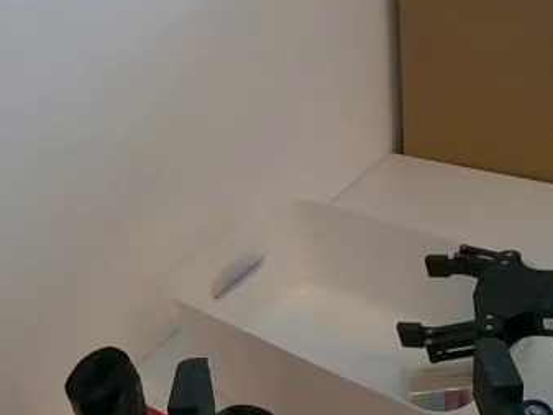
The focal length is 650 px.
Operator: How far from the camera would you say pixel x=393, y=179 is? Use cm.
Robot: Roughly 95.0 centimeters from the viewpoint.
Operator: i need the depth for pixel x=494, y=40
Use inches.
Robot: About 33.4 inches.
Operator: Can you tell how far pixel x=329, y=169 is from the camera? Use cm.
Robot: Approximately 89.6 centimeters.
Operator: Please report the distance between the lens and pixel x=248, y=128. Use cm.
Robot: It's roughly 73.8 centimeters from the lens.
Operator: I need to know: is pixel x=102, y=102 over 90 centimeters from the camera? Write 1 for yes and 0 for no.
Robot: 0
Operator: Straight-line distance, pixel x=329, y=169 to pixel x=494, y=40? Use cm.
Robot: 28.7 centimeters
